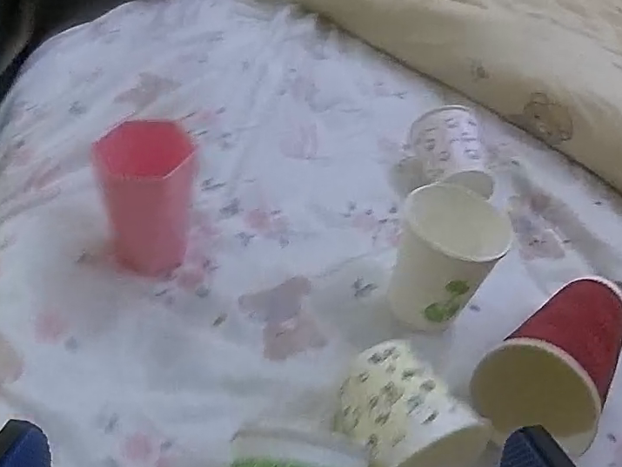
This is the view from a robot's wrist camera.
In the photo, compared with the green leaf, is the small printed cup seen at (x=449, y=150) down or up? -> Up.
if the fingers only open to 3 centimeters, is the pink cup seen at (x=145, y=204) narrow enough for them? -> No.
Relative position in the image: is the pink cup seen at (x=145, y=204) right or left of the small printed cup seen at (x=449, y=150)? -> Left.
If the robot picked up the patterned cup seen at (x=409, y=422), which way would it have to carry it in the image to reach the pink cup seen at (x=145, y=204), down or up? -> Up.
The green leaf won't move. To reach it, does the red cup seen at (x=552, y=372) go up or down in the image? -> Up.
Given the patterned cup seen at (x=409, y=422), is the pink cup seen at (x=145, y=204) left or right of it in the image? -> Left.
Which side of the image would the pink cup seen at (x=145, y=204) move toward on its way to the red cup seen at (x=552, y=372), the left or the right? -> Right.
